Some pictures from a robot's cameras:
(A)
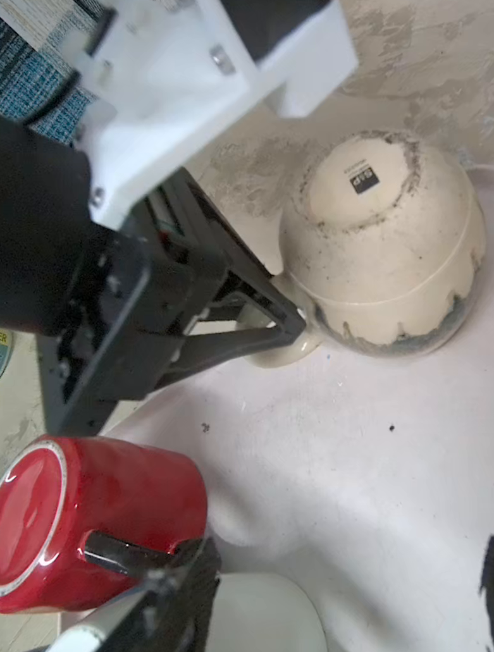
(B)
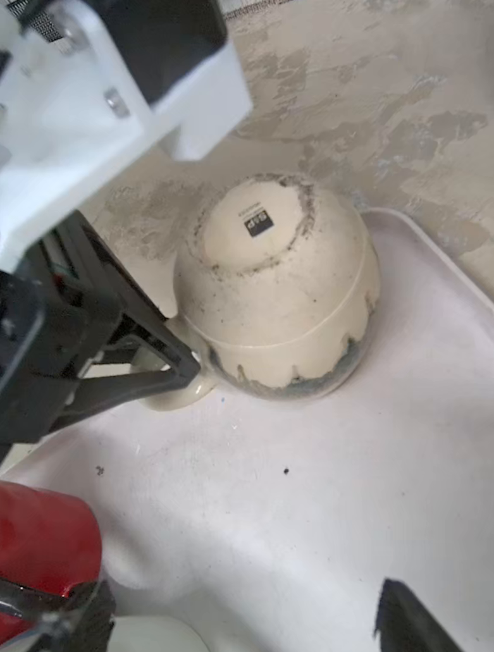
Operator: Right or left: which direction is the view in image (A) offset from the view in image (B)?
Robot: Left
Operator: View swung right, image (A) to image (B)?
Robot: Yes
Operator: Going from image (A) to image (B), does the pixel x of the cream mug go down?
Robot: Yes
